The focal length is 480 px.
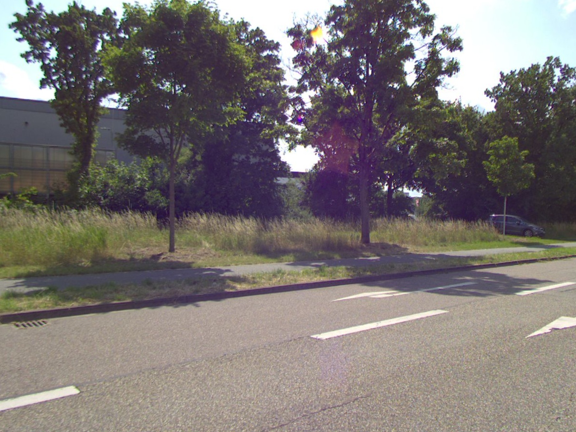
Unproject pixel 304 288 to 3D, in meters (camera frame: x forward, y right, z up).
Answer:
(10.64, 0.38, -1.55)

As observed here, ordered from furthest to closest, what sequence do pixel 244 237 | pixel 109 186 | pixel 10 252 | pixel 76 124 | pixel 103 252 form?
pixel 109 186, pixel 76 124, pixel 244 237, pixel 103 252, pixel 10 252

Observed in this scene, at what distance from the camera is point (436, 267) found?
1424cm

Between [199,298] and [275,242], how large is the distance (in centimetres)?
867

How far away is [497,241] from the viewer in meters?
27.1

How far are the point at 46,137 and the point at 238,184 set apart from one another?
17443 mm

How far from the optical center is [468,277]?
13.0 meters

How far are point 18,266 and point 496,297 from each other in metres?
10.6

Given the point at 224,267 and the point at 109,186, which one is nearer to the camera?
the point at 224,267

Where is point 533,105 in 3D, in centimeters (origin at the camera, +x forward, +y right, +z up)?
(4184, 2172, 936)

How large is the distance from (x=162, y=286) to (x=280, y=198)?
23610 millimetres

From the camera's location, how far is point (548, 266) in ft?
54.1

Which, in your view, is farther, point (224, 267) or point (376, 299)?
point (224, 267)

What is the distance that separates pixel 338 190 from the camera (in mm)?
41795

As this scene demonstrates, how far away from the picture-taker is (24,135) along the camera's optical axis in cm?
3615

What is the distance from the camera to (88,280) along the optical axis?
33.4 ft

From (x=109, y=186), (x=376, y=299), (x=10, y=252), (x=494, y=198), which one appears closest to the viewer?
(x=376, y=299)

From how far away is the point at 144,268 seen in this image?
39.4 ft

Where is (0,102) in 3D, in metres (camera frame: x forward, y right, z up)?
(35.47, -21.03, 7.97)

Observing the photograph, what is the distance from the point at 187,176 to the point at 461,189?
24.7 metres

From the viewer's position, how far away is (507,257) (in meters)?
18.0

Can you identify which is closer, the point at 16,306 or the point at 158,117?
the point at 16,306

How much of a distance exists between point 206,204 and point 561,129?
33.5m
